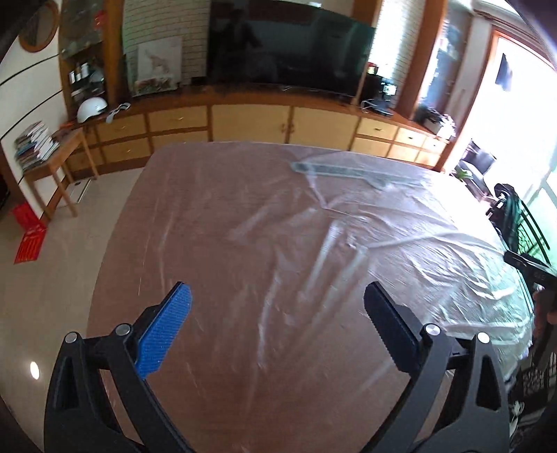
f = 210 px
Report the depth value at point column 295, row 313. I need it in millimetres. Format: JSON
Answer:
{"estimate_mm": 163}
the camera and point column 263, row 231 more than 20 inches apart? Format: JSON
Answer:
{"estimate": false}
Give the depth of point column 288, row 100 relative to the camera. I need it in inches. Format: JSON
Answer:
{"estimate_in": 53.2}
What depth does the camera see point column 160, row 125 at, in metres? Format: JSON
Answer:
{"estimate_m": 1.215}
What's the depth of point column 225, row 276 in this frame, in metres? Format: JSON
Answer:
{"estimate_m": 0.175}
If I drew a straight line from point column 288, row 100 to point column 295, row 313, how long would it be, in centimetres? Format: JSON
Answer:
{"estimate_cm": 154.8}
